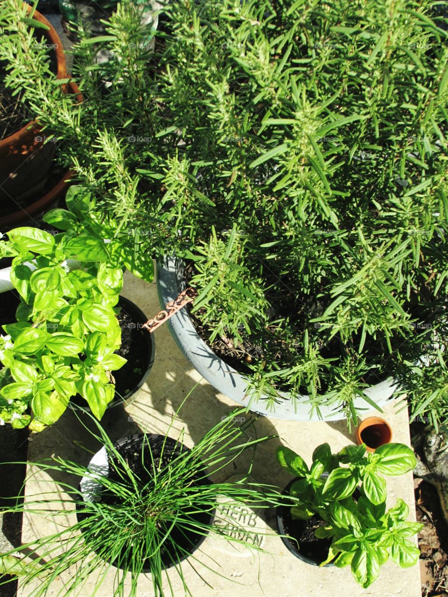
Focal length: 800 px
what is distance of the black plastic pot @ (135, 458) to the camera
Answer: Roughly 90.1 centimeters.
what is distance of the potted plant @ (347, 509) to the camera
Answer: Roughly 79.7 centimeters.
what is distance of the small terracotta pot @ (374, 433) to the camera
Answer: Roughly 95.9 centimeters.
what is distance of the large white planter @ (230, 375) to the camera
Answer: Roughly 82.3 centimeters.
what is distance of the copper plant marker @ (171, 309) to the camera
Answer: Roughly 83.2 centimeters.
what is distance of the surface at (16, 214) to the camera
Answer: Roughly 105.0 centimeters.
